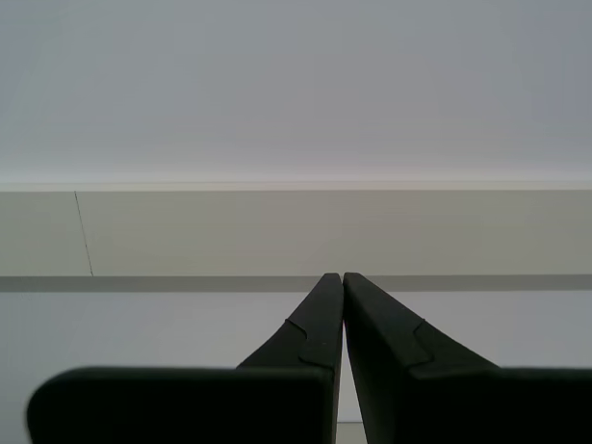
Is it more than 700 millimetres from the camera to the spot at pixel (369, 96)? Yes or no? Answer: No.
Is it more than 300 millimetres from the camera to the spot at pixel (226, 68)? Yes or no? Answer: Yes.
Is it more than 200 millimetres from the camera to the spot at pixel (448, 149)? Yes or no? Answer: Yes.
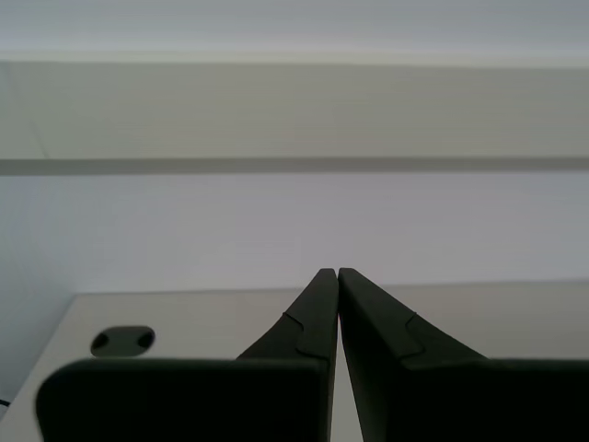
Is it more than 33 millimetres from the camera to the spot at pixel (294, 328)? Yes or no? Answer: Yes.
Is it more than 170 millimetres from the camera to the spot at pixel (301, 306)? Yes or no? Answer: No.
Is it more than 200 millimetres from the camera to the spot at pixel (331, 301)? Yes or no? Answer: No.
